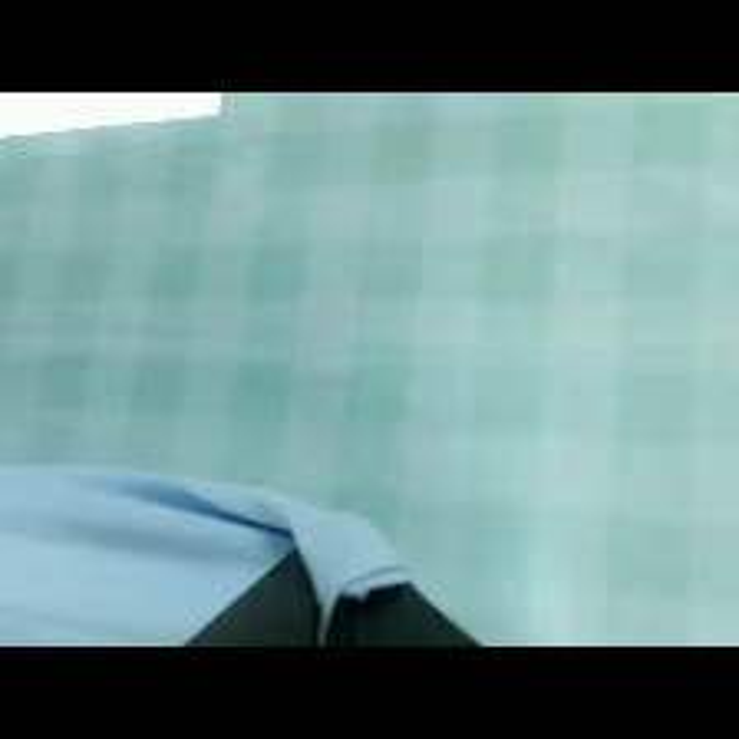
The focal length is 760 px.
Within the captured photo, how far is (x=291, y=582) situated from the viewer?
0.523 ft

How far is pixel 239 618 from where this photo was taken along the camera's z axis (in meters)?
0.141

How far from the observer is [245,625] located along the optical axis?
0.450 feet

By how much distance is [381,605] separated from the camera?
149 mm

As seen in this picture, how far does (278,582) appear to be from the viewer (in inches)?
6.28
